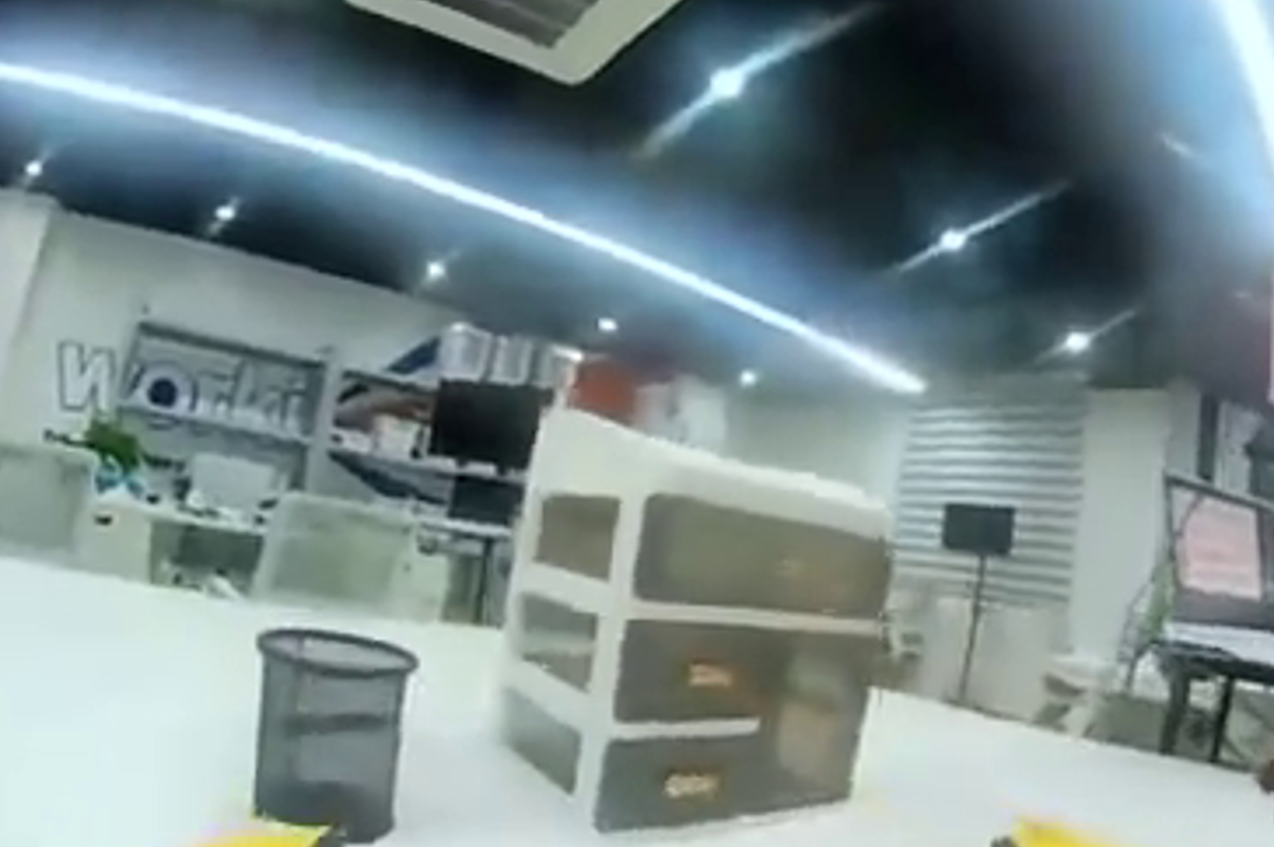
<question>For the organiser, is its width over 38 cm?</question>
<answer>no</answer>
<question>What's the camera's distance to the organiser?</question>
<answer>41.9 cm</answer>
